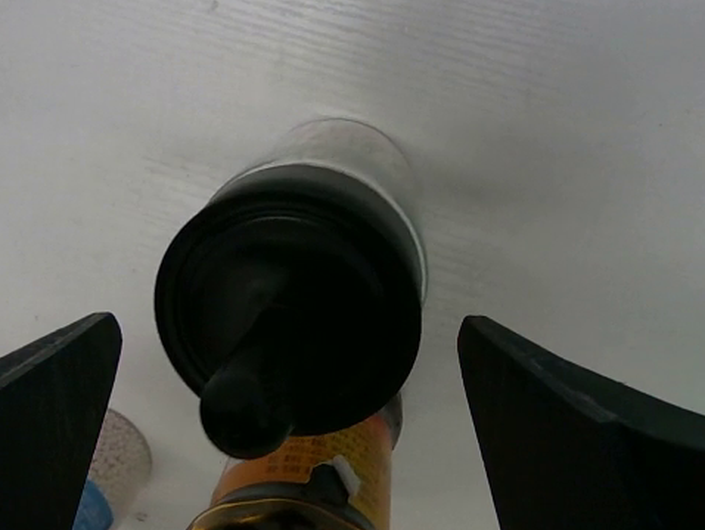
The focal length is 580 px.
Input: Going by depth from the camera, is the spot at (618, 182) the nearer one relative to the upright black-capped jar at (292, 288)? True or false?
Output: False.
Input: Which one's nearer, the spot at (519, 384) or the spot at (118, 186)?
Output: spot at (519, 384)
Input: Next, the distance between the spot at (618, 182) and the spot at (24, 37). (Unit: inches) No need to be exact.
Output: 9
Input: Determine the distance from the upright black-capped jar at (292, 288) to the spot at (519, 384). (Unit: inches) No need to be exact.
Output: 2
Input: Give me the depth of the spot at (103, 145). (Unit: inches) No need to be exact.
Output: 9
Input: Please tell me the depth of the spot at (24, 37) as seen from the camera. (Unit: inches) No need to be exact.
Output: 8
